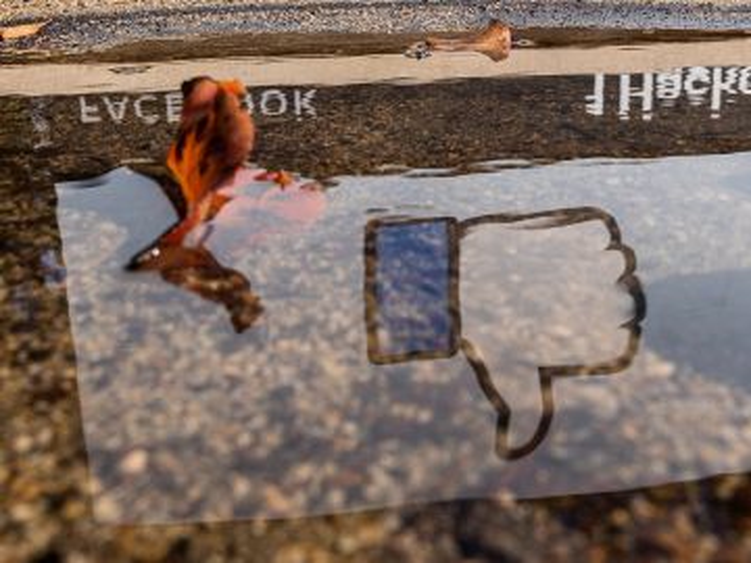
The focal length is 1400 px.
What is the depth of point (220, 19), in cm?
90.0
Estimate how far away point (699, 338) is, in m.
0.391
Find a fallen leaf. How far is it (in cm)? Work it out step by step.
Location: (470, 42)
Edge pixels: (405, 53), (510, 38)
Apparent size = sqrt((510 - 405)^2 + (53 - 38)^2) = 106 px
Real size ≈ 6.0 cm
Distance from the camera = focal length * real size / apparent size = 1400 * 6.0 / 106 = 79.2 cm
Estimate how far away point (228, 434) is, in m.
0.358
